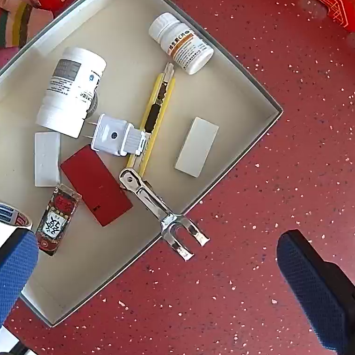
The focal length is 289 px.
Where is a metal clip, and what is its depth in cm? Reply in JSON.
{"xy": [163, 211], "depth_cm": 21.5}
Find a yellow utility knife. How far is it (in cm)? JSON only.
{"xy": [155, 113], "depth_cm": 25.5}
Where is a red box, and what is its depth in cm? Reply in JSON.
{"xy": [96, 186], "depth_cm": 24.7}
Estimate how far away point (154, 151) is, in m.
0.262
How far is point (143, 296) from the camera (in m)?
0.254
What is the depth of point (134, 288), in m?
0.255
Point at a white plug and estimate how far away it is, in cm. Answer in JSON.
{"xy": [117, 134], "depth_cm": 24.1}
